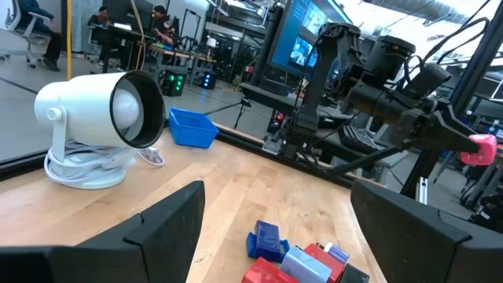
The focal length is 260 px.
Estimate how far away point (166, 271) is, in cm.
7.1
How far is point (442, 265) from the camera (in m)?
0.062
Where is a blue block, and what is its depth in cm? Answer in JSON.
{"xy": [266, 247], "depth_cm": 33.5}
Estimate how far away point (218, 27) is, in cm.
448.5
